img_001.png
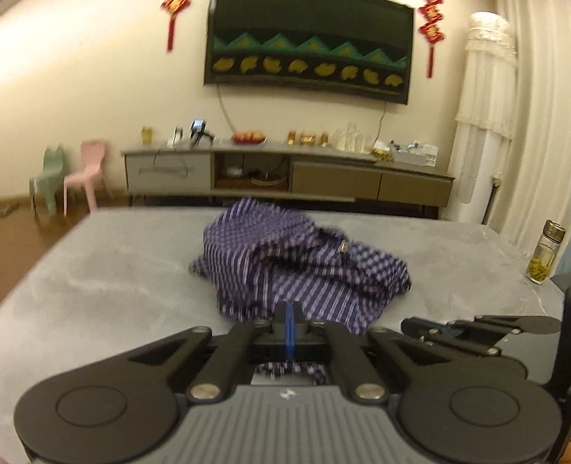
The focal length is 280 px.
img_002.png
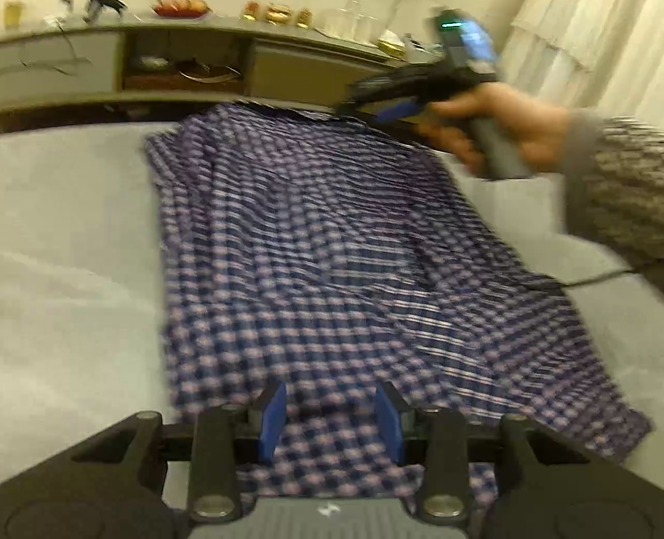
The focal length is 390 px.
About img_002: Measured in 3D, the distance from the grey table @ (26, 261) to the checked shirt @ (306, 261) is 0.7 ft.
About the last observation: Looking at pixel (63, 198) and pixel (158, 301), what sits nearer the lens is pixel (158, 301).
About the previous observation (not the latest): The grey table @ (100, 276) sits 1.4 ft from the camera.
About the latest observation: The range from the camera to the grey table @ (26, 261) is 0.7 ft.
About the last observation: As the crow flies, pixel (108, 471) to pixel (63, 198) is 1.0 ft.
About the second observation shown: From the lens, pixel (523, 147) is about 1.0 ft away.
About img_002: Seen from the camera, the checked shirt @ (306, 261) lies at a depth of 0.9 ft.
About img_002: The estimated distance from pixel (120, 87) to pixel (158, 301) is 4.2 ft.
